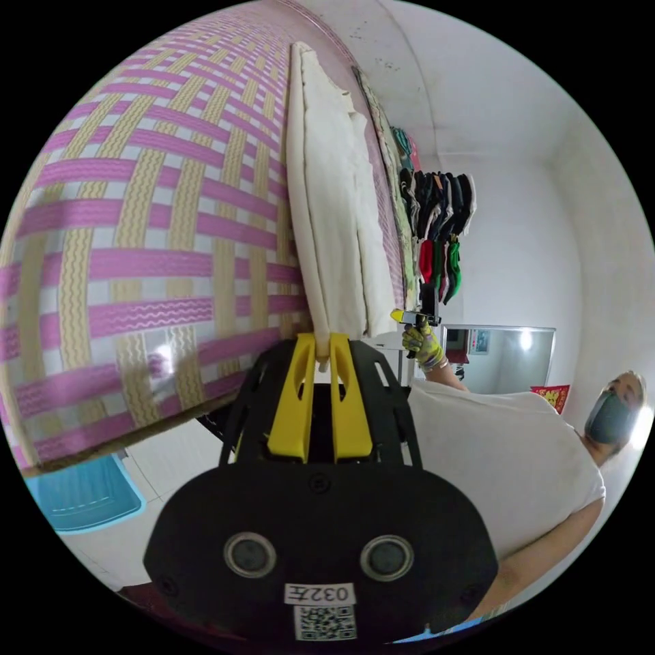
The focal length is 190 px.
Depth reading at the spot at [285, 217], in centimetres?
Answer: 14.9 centimeters
Is the spot at [181, 342] set back farther from the camera than the spot at [231, 295]? Write 1 for yes and 0 for no.
Answer: 0
Let me check the distance from the spot at [285, 217] to the spot at [230, 205]. Answer in centimetres.
Answer: 5.9 centimeters
How much distance separates the camera from the spot at [230, 393], in centimetres?
Answer: 11.3 centimeters
Tell me the distance from the viewpoint to the spot at [414, 181]. Answer in centimetres.
Answer: 82.3 centimeters
Is the spot at [209, 202] in excess of 4.5 centimeters from the lens? Write 1 for yes and 0 for no.
Answer: 1
I need to know if the spot at [230, 205] is closer than 20 centimeters to the camera. Write 1 for yes and 0 for no.
Answer: 1
